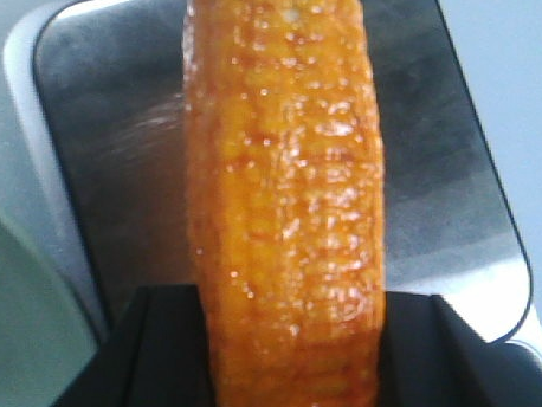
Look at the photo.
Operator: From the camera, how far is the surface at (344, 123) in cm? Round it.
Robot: Approximately 10 centimeters.
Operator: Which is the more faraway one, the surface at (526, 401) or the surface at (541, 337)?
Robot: The surface at (541, 337).
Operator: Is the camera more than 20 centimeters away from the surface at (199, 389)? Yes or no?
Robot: No.
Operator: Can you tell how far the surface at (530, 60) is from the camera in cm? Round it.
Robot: Approximately 26 centimeters.
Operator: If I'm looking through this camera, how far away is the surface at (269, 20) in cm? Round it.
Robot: Approximately 9 centimeters.
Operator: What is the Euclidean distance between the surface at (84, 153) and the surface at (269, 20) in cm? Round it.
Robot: Approximately 8 centimeters.
